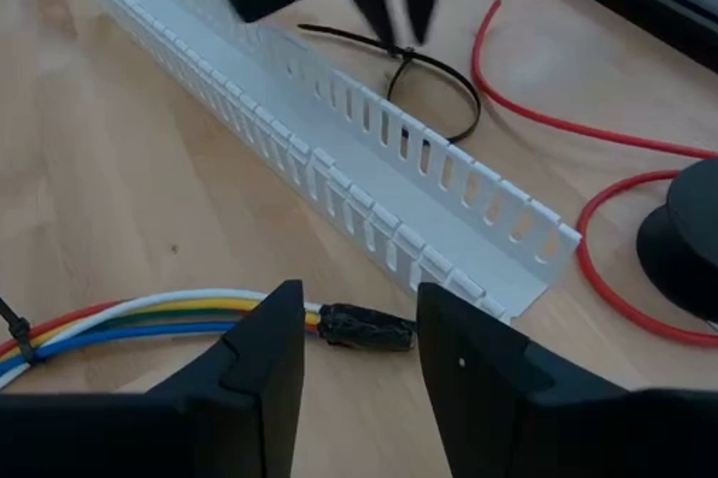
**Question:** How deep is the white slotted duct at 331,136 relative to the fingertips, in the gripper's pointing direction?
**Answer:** About 7.5 in

